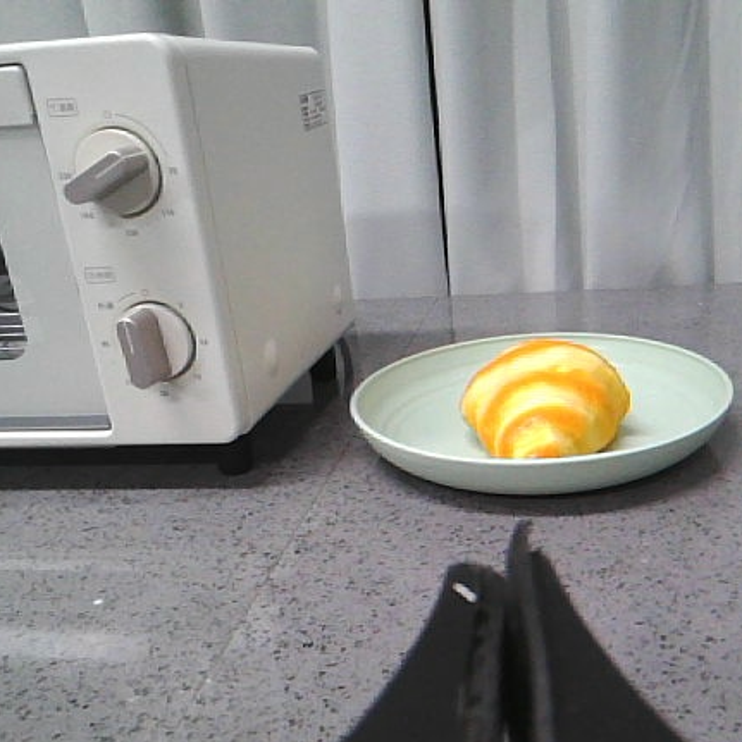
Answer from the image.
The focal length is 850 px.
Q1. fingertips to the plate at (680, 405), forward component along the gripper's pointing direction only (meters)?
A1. around 0.327 meters

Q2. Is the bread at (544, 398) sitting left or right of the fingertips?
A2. right

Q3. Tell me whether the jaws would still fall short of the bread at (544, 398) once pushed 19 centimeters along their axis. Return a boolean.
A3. true

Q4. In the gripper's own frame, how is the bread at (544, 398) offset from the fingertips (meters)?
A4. right 0.022 meters / down 0.068 meters / forward 0.266 meters

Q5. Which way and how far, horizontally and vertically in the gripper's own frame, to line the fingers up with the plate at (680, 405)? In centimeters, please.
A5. right 9.9 centimeters / down 9.5 centimeters

